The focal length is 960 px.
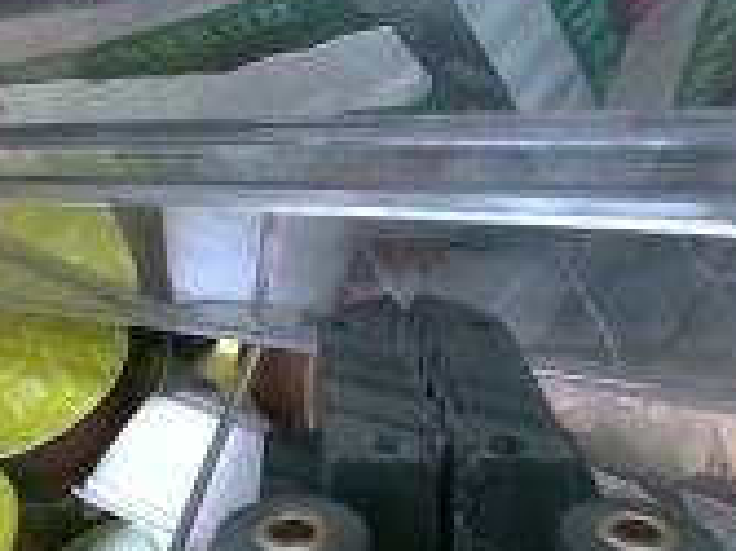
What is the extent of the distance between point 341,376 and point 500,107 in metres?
0.036

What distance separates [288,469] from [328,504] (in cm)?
1.5

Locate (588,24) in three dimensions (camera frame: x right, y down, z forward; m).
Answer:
(0.024, -0.027, 0.107)

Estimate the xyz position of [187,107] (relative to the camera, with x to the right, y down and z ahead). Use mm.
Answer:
(-17, -16, 92)

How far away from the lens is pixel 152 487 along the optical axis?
0.197 metres

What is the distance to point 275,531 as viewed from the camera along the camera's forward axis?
71mm

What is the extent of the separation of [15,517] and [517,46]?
150 mm

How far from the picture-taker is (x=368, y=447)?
79 mm

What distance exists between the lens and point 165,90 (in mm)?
91

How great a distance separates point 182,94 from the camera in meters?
0.090

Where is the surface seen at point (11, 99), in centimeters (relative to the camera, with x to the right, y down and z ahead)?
(-3.9, -1.9, 10.5)

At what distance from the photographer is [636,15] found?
11.0cm

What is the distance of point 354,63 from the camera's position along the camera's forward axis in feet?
0.259

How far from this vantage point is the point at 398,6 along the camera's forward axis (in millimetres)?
93

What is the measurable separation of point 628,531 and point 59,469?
164 millimetres

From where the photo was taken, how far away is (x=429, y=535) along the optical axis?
3.13 inches
